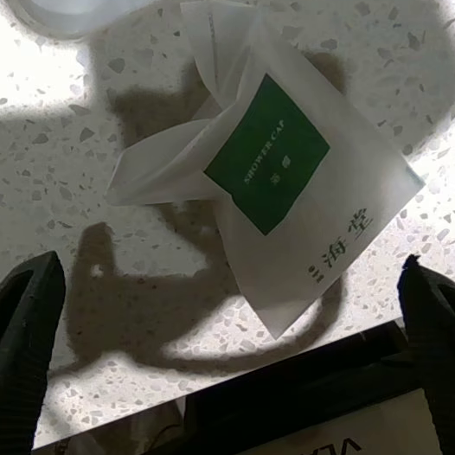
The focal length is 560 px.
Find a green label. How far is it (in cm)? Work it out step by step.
Location: (269, 157)
Endpoints: (237, 206), (299, 109)
Size in the image = √((299 - 237)² + (206 - 109)²) = 115 px
Actual size ≈ 2.8 cm
Depth = focal length × actual size / size in the image = 560 × 2.8 / 115 = 13.6 cm
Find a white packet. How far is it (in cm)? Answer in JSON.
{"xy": [308, 182], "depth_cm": 14.6}
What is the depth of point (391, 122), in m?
0.165
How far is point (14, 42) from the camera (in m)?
0.150
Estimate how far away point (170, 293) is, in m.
0.195
